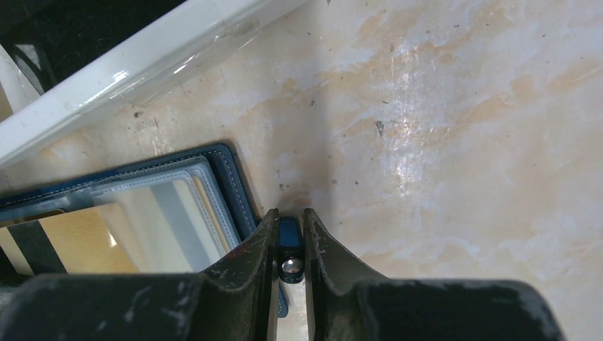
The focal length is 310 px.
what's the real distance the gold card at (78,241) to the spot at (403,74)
17.0 centimetres
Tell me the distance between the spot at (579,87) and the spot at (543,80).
1.4 centimetres
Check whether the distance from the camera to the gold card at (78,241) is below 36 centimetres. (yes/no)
Yes
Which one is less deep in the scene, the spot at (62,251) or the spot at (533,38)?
The spot at (533,38)
